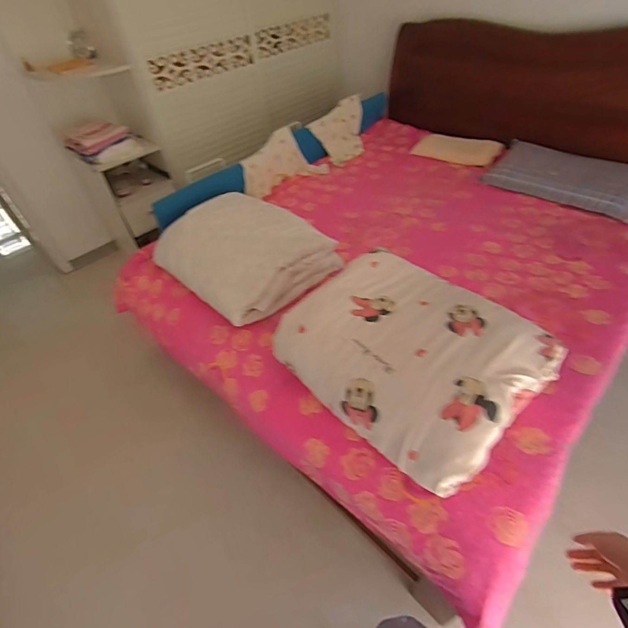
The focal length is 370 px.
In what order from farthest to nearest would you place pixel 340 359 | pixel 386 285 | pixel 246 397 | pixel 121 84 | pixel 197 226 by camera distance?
pixel 121 84, pixel 197 226, pixel 246 397, pixel 386 285, pixel 340 359

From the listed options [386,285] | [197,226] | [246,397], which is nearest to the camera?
[386,285]

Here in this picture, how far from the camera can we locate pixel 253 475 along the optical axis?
4.836ft

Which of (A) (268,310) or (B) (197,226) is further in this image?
(B) (197,226)

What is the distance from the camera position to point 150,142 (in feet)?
7.626

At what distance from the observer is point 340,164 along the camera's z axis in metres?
2.455

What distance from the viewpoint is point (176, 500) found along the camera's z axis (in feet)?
4.501

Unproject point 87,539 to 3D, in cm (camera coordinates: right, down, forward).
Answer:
(-77.3, 77.0, 127.6)

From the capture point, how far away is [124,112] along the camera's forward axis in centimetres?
233.0

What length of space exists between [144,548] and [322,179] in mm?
2006

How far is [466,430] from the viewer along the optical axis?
805 mm

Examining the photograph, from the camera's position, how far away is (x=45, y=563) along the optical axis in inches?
48.66

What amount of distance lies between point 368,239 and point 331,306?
0.856 metres

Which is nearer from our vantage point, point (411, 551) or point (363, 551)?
point (411, 551)

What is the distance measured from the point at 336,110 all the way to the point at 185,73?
3.084ft

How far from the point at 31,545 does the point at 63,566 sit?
0.491 feet

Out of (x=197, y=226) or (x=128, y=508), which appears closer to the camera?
(x=128, y=508)

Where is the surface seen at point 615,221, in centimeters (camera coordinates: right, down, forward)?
(137.7, -42.1, 170.7)

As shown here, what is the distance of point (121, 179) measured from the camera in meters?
2.474

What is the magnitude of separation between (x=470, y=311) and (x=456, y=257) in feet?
2.768

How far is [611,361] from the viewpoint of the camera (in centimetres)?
132.3

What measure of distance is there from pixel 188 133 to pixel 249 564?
2401 mm

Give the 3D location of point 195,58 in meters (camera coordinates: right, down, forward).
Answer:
(-0.723, -1.553, 2.270)
